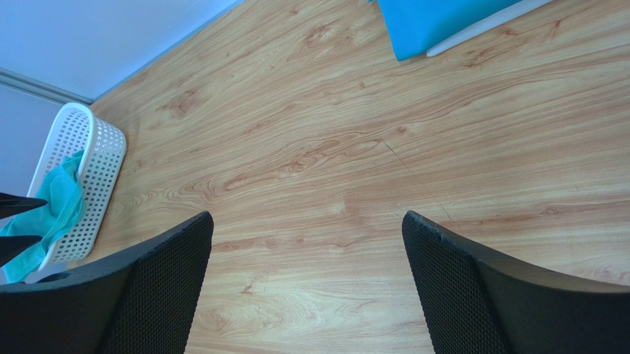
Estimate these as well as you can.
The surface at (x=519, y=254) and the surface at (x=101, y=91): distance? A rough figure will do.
Roughly 39in.

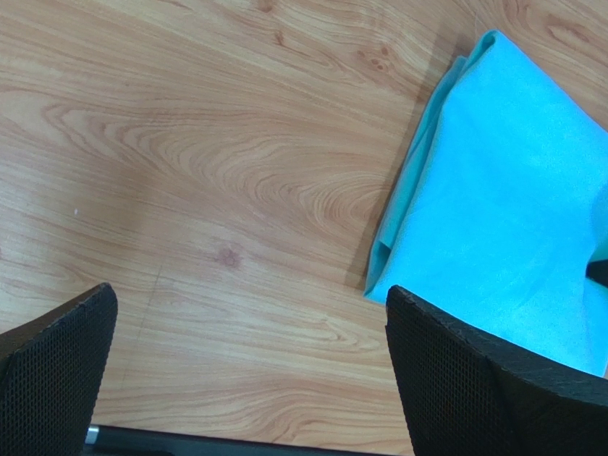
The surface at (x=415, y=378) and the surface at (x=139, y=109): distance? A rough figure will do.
Roughly 8in.

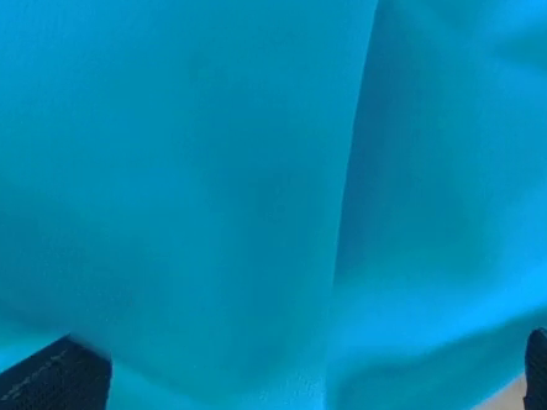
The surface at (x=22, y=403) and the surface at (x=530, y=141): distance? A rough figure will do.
Roughly 4in.

